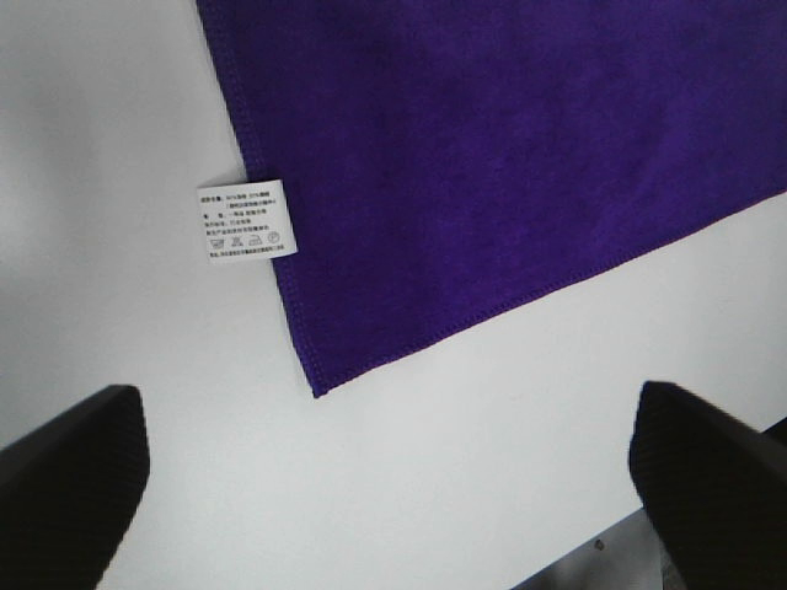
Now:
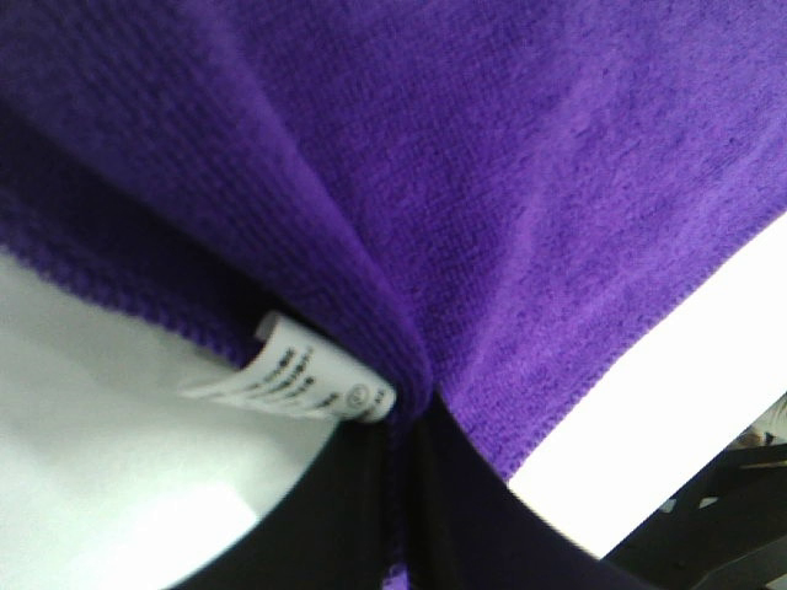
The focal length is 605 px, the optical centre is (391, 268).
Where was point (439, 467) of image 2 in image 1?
on the gripper
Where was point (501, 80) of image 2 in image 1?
[492, 167]
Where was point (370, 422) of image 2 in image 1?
on the gripper
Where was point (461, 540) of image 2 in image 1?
on the gripper
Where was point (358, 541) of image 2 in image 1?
on the gripper
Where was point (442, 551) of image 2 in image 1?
on the gripper
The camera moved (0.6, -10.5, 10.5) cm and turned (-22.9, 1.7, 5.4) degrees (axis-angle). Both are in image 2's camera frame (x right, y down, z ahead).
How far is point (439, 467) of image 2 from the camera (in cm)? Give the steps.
Match in image 1: it moves with the camera, so can't triangulate
Depth ≈ 8.6 cm
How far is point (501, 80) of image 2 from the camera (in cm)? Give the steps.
Match in image 1: (492, 167)
Lens distortion: small
Corrected for the turn = (492, 167) rotated by (22.9, -1.7, -5.4) degrees = (465, -125)
Parallax in y = -125 − 80 = -205 px
Pixels from centre = -125 − 268 = -393 px
Depth = (focal length × move down − pixels from centre × move ahead) ÷ parallax = (605 × (-10.5) − (-393) × 10.5) ÷ (-205) = (-6352.5 − (-4126.5)) ÷ (-205) = -2226 ÷ (-205) = 10.9 cm
